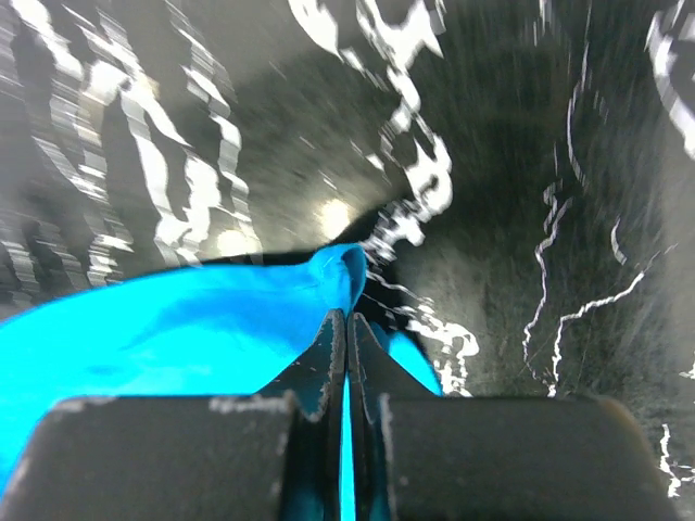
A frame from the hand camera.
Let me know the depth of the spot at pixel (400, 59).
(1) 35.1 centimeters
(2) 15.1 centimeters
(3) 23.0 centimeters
(2) 15.1 centimeters
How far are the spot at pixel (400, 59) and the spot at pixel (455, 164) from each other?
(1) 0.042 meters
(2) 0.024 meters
(1) 0.042 meters
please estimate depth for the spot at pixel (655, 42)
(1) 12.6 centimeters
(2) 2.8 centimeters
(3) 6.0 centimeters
(1) 12.6 centimeters
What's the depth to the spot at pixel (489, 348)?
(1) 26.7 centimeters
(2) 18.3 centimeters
(2) 18.3 centimeters
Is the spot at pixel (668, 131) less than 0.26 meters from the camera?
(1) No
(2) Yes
(2) Yes
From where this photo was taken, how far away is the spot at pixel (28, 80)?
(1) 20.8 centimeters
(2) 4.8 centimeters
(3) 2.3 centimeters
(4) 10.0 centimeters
(1) 20.8 centimeters
